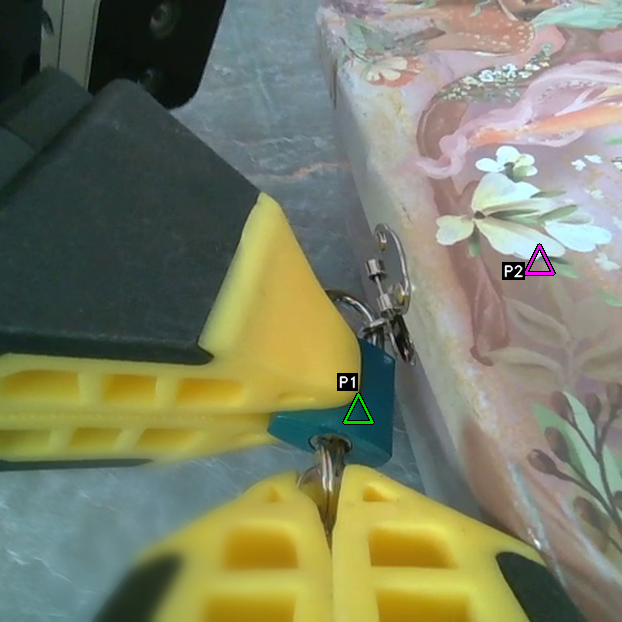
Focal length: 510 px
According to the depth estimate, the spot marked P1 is 0.098 meters from the camera.
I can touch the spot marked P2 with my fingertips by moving 0.039 meters to the right, 0.037 meters up and 0.025 meters forward.
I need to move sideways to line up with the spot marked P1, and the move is 0.004 meters to the right.
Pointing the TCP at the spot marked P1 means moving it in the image up.
